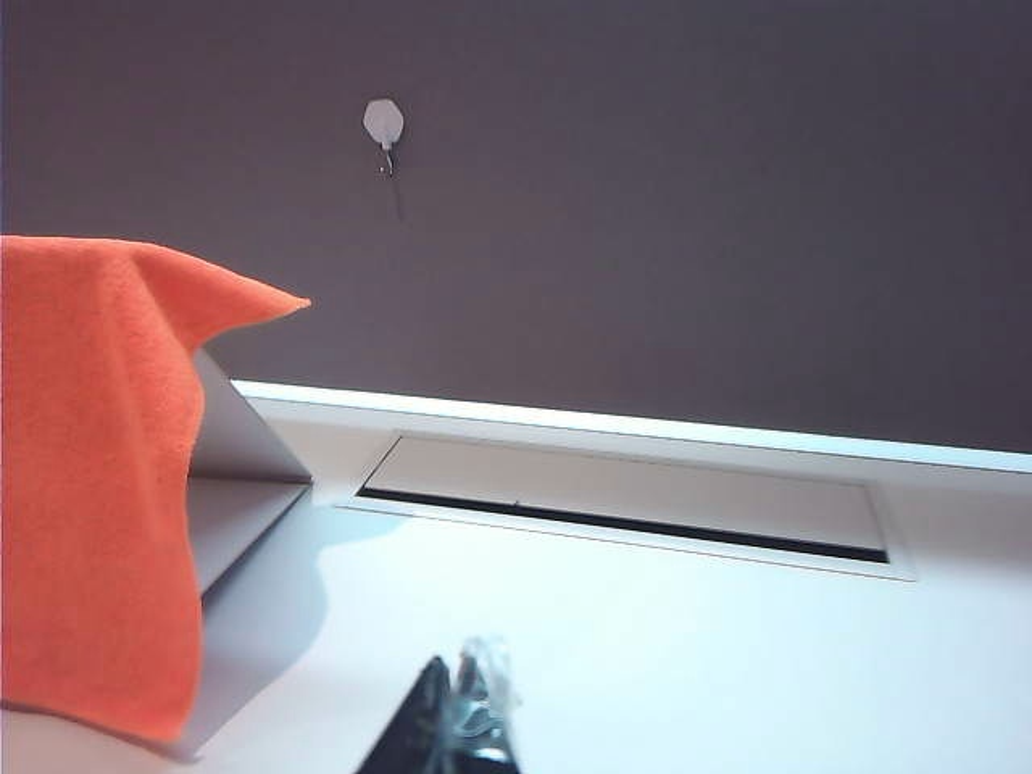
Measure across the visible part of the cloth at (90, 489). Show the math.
Actual size ~ 24.2 cm
Edge pixels: (29, 704), (161, 247)
Size in the image = sqrt((161 - 29)**2 + (704 - 247)**2) = 476 px
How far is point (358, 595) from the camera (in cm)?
45.2
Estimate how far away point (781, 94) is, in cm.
48.3
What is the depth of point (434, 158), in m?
0.552
